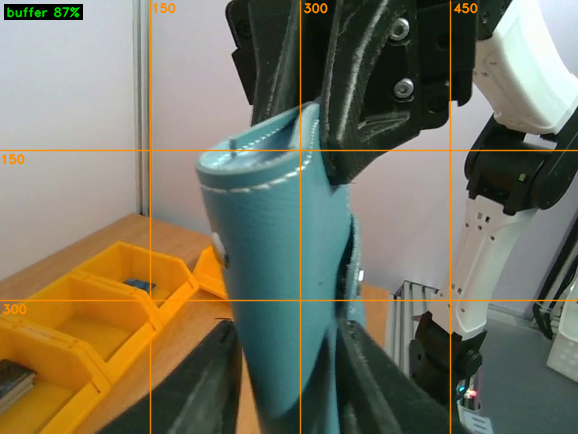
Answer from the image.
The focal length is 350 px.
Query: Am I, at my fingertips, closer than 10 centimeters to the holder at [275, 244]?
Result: yep
